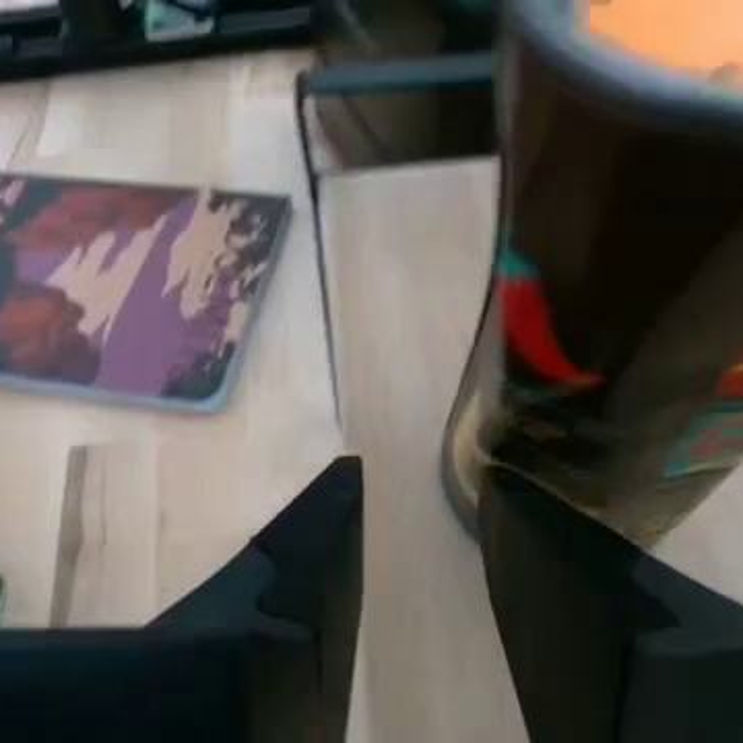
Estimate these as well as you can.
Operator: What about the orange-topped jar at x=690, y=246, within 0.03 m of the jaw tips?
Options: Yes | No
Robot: No
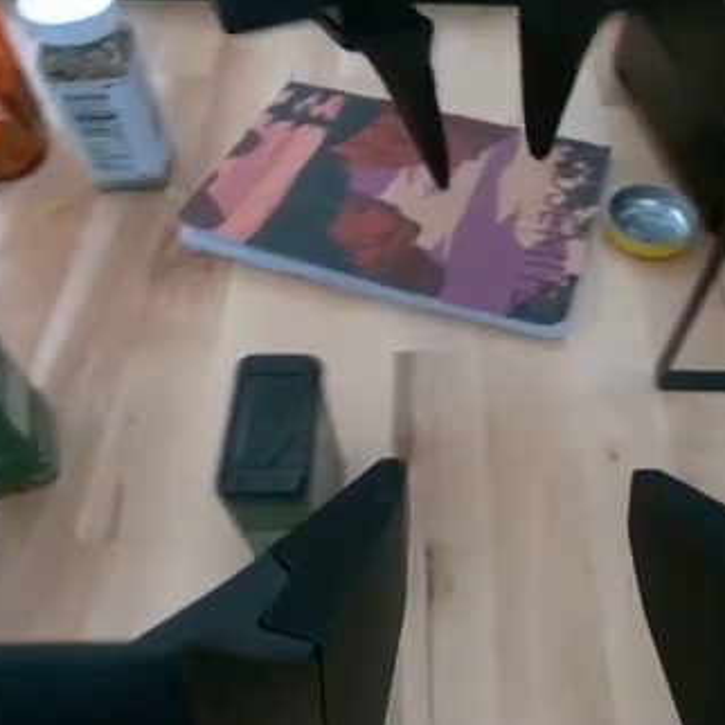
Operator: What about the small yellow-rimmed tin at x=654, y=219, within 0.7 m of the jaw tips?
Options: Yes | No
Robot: Yes
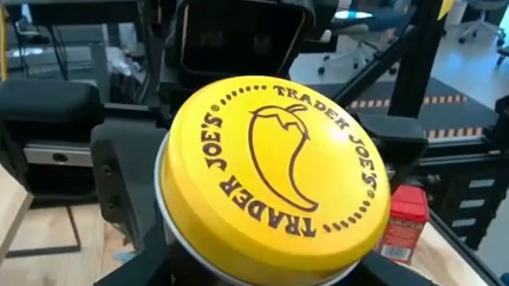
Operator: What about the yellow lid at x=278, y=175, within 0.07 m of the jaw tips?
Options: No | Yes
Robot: Yes
